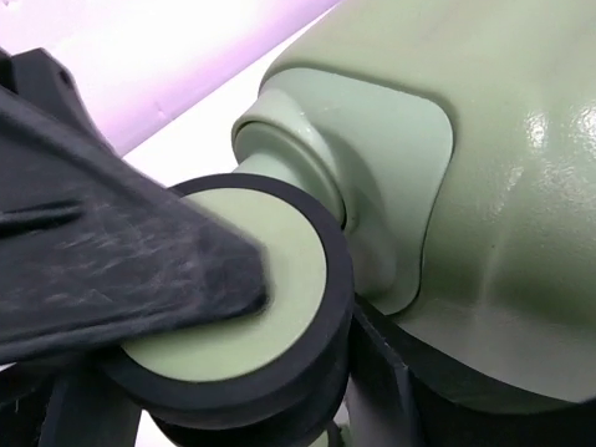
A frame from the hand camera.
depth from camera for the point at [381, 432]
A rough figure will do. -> 4 inches.
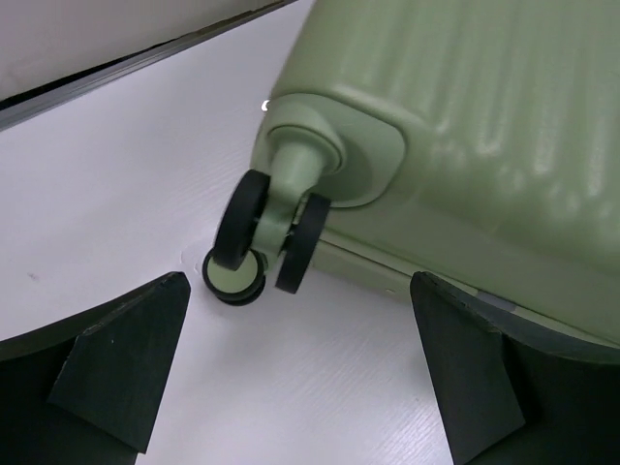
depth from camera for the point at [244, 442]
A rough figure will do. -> 13 inches.
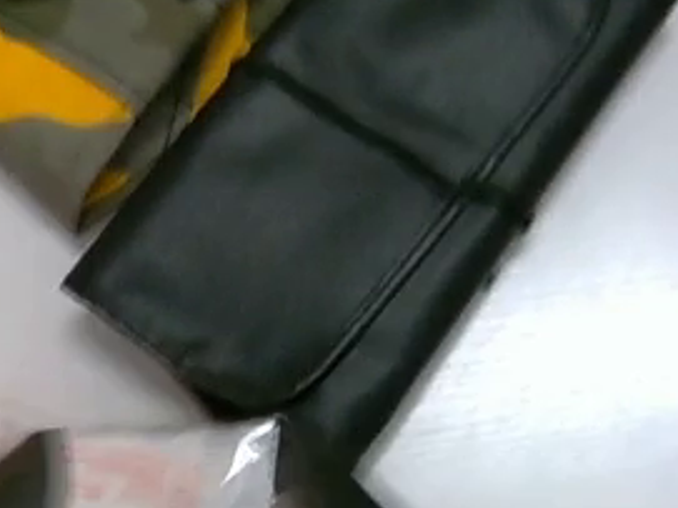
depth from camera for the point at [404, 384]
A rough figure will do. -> 14 inches.
